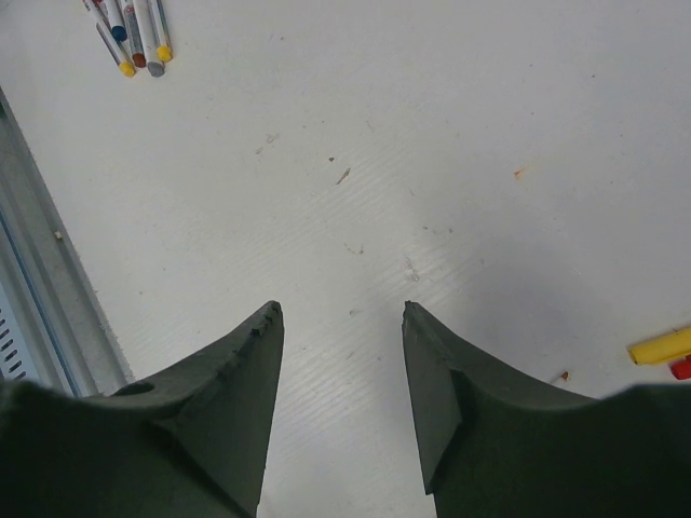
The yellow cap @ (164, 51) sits 12 in from the gripper's fingertips.
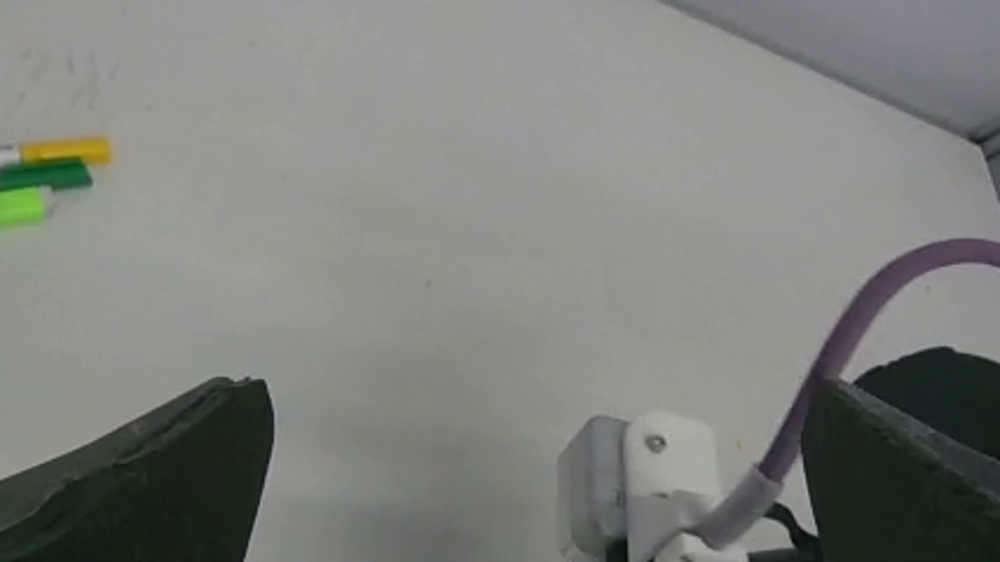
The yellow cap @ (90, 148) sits 14 in from the gripper's fingertips.
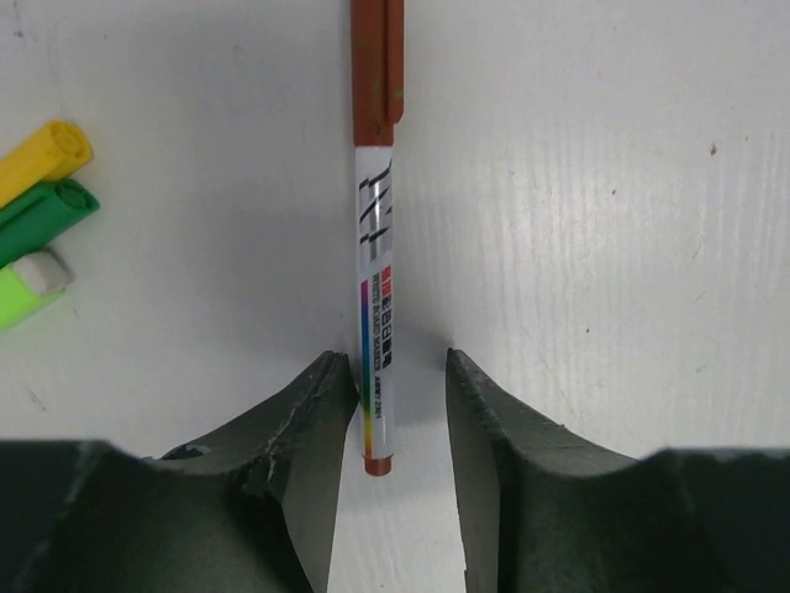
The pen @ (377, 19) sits 4 in from the gripper's fingertips.
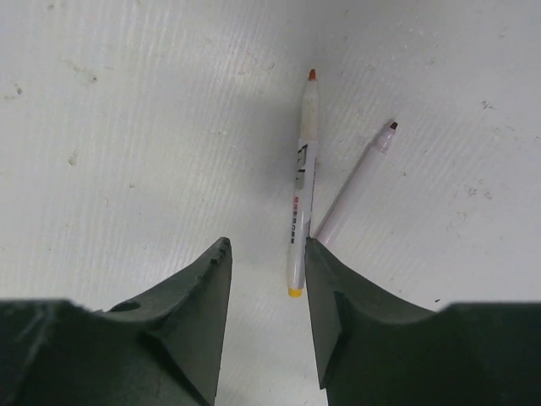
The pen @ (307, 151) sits 2 in from the gripper's fingertips.
